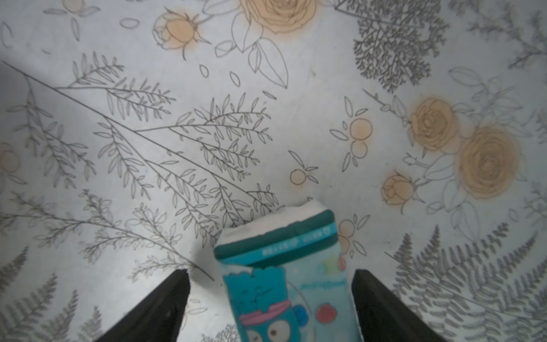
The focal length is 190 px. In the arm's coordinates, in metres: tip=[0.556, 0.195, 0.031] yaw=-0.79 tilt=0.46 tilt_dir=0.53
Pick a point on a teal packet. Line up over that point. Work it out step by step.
Teal packet: at (278, 255)
Spot straight below the gripper: (272, 280)
Error right in the image ~ 0.001 m
Error up in the image ~ 0.018 m
Image right, in the arm's axes = (cos(yaw), sin(yaw)) = (cos(-0.79), sin(-0.79)) = (0.704, -0.710)
Image up, in the arm's axes = (-sin(yaw), cos(yaw)) = (0.710, 0.704)
Move = error right * image right + error up * image up = 0.001 * (0.704, -0.710) + 0.018 * (0.710, 0.704) = (0.013, 0.012) m
New position = tip + move = (0.556, 0.195) + (0.013, 0.012) = (0.569, 0.207) m
Distance to move = sqrt(0.013**2 + 0.012**2) = 0.018 m
Lined up already (within 0.02 m)? 0.018 < 0.02, so yes
